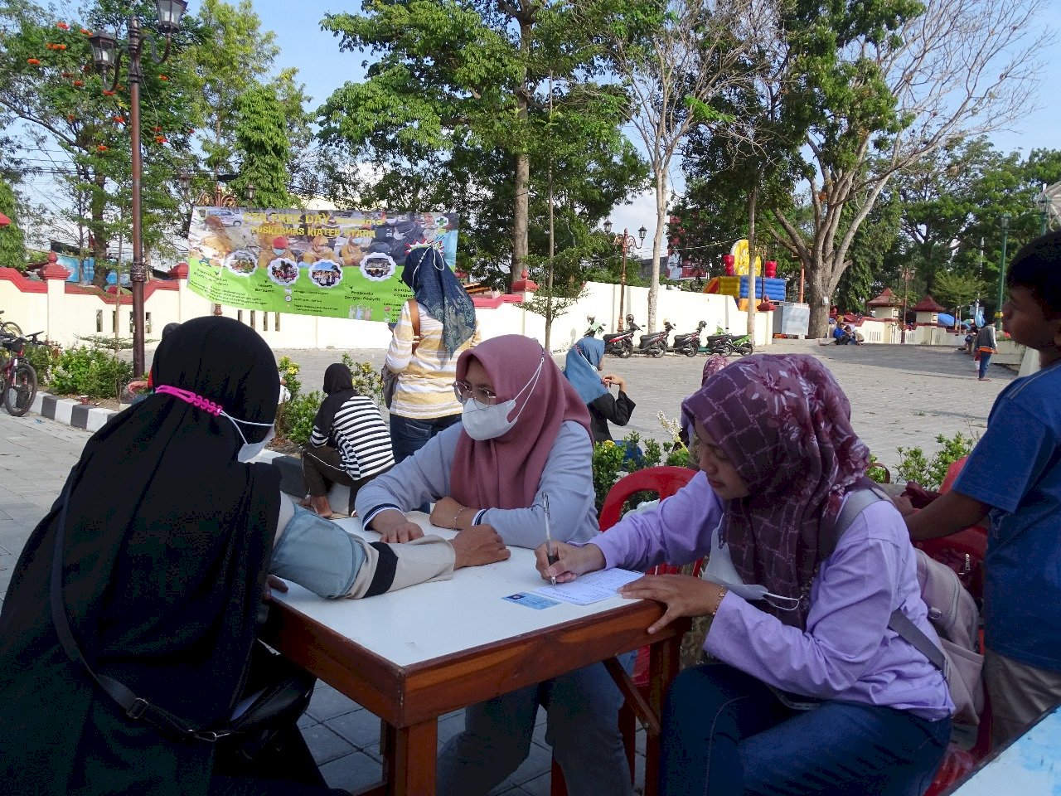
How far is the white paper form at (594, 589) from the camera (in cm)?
191.3
